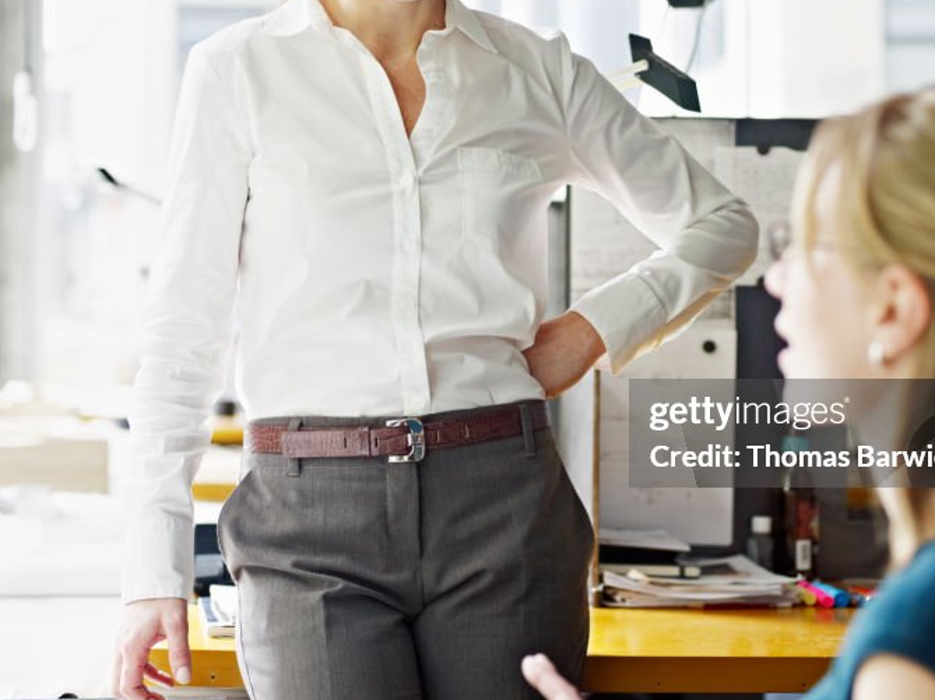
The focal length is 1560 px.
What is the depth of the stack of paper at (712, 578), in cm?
211.9
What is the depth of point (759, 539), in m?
2.31
